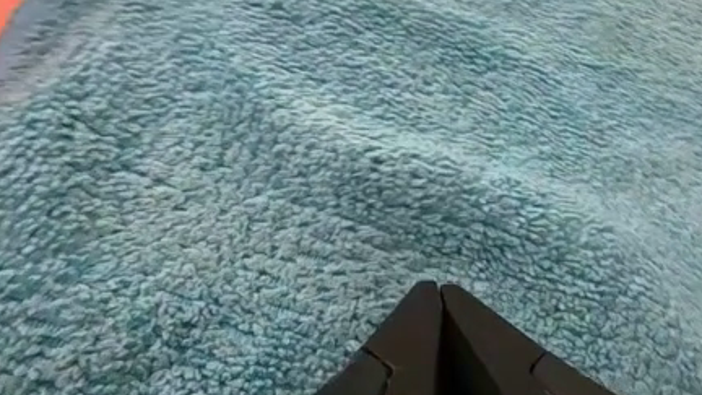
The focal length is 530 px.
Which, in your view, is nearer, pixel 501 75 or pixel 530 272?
pixel 530 272

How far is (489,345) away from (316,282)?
0.156 feet

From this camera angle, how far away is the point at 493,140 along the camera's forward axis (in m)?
0.14

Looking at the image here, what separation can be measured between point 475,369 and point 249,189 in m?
0.07

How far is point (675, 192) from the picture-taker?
14.9 centimetres

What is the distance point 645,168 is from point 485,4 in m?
0.07

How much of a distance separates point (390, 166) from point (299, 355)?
0.05 metres

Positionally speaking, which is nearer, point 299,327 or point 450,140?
point 299,327

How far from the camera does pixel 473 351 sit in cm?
7.3

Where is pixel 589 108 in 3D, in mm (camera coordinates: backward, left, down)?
(-157, -74, -28)

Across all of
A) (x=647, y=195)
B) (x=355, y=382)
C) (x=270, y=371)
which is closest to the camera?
(x=355, y=382)

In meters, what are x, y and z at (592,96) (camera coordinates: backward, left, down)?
(-0.160, -0.076, -0.032)

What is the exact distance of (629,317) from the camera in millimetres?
121

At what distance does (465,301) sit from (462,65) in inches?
3.35

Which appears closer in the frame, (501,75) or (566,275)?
(566,275)

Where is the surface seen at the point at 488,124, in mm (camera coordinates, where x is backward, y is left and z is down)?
(-144, -38, -20)

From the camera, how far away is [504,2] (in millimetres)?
171

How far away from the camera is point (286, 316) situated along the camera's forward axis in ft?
0.35

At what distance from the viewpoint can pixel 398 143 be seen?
13.1cm

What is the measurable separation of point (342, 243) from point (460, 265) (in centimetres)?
2.8

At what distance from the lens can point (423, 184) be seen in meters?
0.12

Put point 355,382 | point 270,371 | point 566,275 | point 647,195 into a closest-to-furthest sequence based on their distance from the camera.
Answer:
point 355,382, point 270,371, point 566,275, point 647,195

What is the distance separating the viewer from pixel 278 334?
106 millimetres
